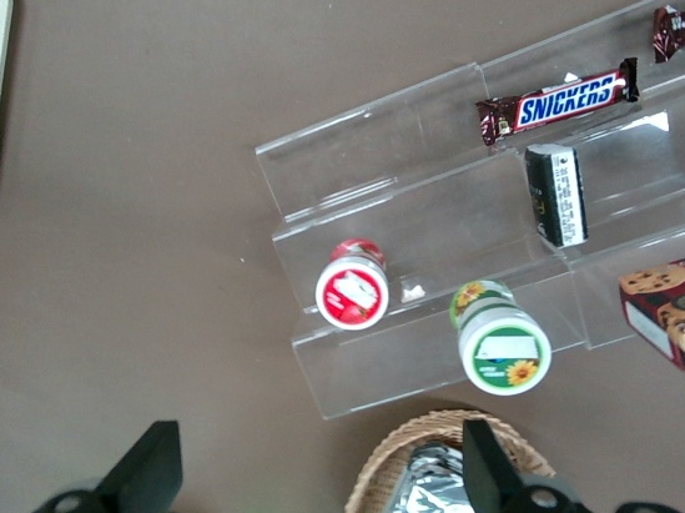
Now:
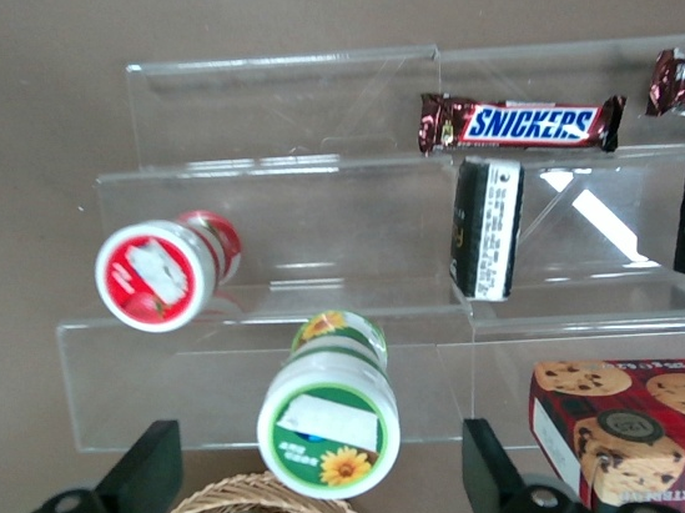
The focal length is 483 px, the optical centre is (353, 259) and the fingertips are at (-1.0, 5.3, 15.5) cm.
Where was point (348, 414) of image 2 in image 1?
[515, 340]
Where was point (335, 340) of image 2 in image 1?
[485, 301]
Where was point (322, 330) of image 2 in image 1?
[471, 297]
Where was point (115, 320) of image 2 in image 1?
[326, 329]
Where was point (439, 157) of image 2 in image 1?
[507, 151]
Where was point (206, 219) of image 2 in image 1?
[358, 244]
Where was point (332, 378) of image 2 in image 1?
[500, 323]
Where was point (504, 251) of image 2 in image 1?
[576, 209]
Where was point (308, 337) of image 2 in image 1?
[465, 304]
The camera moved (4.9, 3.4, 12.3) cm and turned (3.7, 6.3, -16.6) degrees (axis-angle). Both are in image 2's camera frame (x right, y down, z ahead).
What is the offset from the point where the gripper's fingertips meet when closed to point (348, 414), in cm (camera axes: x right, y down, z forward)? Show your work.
Match in image 1: (515, 340)
Lens distortion: small
Corrected for the turn = (515, 340) rotated by (-3.7, -6.3, 16.6) degrees = (427, 405)
Shift in x = 427 − 348 = 79 px
Pixels from centre = 427 − 353 = 74 px
Depth = (focal length × move right − pixels from centre × move ahead) / shift = (483 × 4.9 − 74 × 12.3) / 79 = (2366.7 − 910.2) / 79 = 1456.5 / 79 = 18.4 cm
Right of the camera = (x − centre x) × depth / focal length = (348 − 353) × 18.4 / 483 = -0.2 cm
Down from the camera = (y − centre y) × depth / focal length = (414 − 259) × 18.4 / 483 = 5.9 cm
From the fingertips = (right, down, depth) − fingertips = (-0.2, 5.9, 18.4) − (-1.0, 5.3, 15.5) = (0.8, 0.6, 2.9) cm
Is that point where the fingertips would close? no
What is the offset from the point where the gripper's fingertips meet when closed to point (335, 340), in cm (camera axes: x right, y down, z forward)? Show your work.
Match in image 1: (485, 301)
Lens distortion: small
Corrected for the turn = (485, 301) rotated by (-3.7, -6.3, 16.6) degrees = (410, 359)
Shift in x = 410 − 335 = 75 px
Pixels from centre = 410 − 353 = 57 px
Depth = (focal length × move right − pixels from centre × move ahead) / shift = (483 × 4.9 − 57 × 12.3) / 75 = (2366.7 − 701.1) / 75 = 1665.6 / 75 = 22.2 cm
Right of the camera = (x − centre x) × depth / focal length = (335 − 353) × 22.2 / 483 = -0.8 cm
Down from the camera = (y − centre y) × depth / focal length = (340 − 259) × 22.2 / 483 = 3.7 cm
From the fingertips = (right, down, depth) − fingertips = (-0.8, 3.7, 22.2) − (-1.0, 5.3, 15.5) = (0.2, -1.6, 6.7) cm
Is that point where the fingertips would close? no
